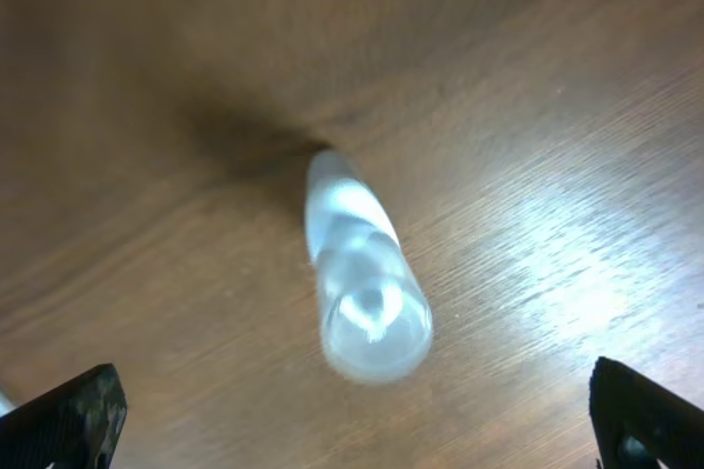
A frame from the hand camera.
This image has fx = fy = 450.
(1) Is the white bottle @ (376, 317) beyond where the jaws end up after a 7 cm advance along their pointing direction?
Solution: no
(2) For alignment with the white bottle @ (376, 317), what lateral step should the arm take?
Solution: right 1.0 cm
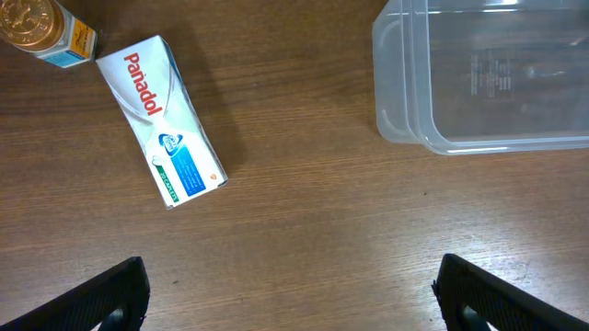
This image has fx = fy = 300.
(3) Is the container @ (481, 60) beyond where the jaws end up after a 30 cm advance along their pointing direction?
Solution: no
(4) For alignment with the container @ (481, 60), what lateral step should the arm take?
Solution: right 17.2 cm
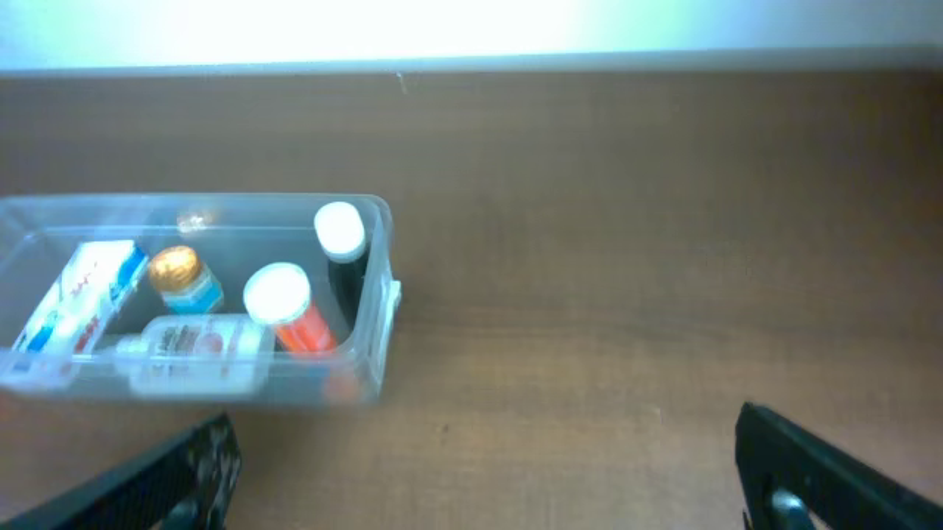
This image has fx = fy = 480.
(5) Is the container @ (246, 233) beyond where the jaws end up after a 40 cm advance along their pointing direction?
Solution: no
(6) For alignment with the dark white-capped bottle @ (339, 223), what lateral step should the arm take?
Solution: left 8.4 cm
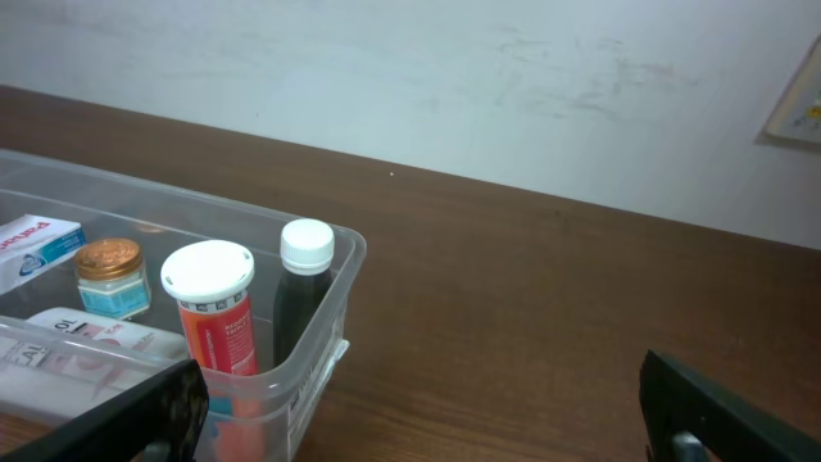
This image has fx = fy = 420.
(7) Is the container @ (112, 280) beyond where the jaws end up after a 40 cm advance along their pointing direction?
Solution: no
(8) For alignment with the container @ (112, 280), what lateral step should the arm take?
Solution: left 20.2 cm
